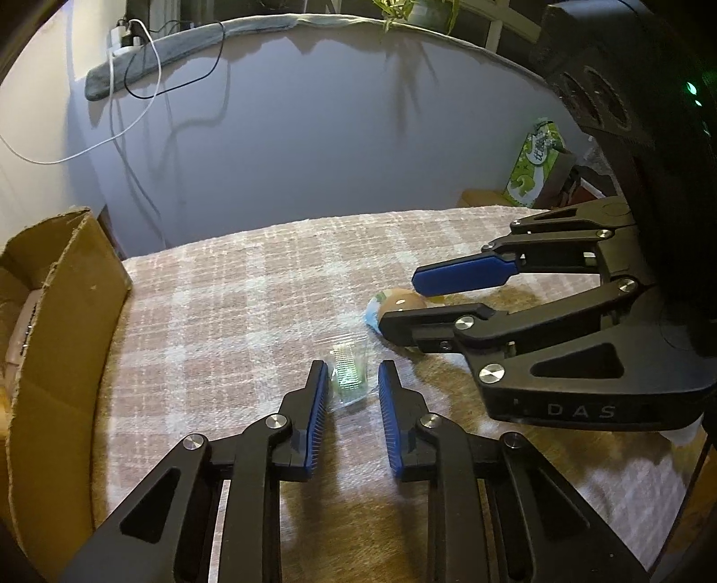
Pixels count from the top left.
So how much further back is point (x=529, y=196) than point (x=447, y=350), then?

57.1 cm

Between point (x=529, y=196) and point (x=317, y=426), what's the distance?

87.8 cm

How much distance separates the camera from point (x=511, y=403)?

6.1 cm

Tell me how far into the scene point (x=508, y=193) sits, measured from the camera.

74.2 cm

